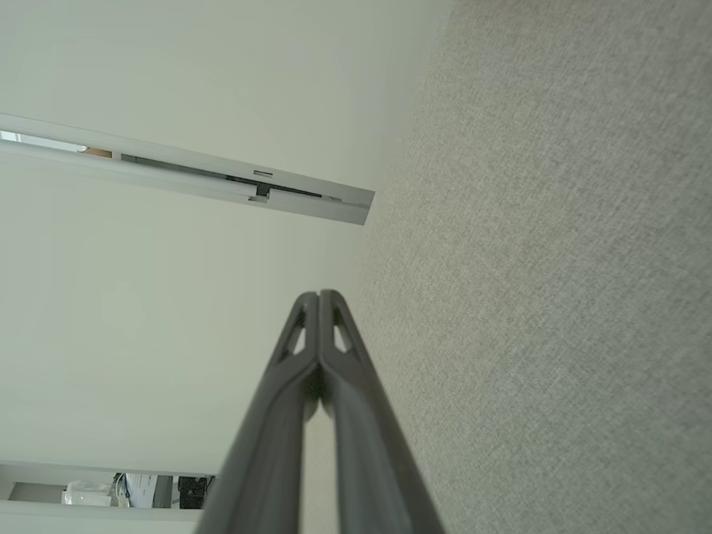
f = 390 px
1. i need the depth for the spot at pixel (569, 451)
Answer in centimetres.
17.0
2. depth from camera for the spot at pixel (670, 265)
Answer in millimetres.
146
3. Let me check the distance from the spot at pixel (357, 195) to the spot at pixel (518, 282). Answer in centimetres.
60.6
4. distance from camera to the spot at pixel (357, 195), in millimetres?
791
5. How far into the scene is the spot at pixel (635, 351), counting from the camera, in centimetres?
15.3
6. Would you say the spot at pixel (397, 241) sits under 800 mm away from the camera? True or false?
true
